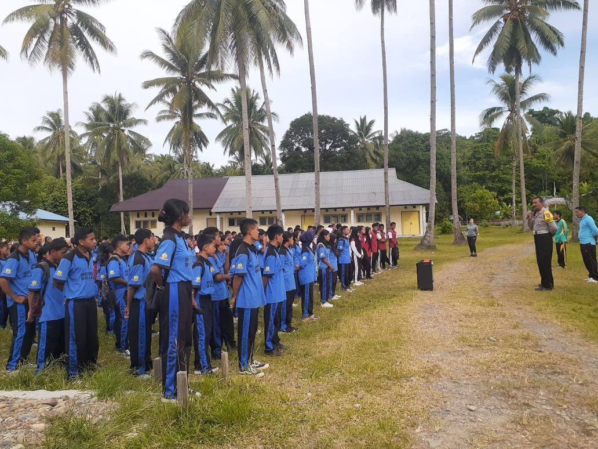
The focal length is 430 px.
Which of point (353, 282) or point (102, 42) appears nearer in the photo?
point (353, 282)

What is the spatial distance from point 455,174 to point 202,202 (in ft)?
64.9

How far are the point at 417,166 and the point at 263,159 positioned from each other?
15660 mm

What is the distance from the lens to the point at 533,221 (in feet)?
31.5

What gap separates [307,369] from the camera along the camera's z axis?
5.24m

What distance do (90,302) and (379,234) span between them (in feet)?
35.9

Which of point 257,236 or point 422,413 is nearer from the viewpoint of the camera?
point 422,413

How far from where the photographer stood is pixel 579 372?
486 centimetres

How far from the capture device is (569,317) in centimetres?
724

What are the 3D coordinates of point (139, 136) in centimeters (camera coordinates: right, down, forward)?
(-1433, -788, 3894)

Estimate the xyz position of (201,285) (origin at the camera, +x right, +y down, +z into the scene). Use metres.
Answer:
(-1.25, 0.78, 5.59)

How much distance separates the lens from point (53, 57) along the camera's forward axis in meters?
20.8

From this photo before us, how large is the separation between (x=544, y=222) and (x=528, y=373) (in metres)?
5.64

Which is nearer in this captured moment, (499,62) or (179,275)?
(179,275)

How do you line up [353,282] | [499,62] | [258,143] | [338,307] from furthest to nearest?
[258,143]
[499,62]
[353,282]
[338,307]

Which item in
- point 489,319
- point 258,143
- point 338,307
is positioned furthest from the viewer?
point 258,143

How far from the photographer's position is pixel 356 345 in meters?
6.13

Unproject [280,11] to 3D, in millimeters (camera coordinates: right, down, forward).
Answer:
(-836, -9728, 19875)

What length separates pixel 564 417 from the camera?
12.5ft

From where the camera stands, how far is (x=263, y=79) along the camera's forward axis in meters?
21.2

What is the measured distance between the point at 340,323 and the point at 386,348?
1.65 metres

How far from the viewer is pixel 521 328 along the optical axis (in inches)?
264

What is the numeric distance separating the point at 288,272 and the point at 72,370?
3238mm
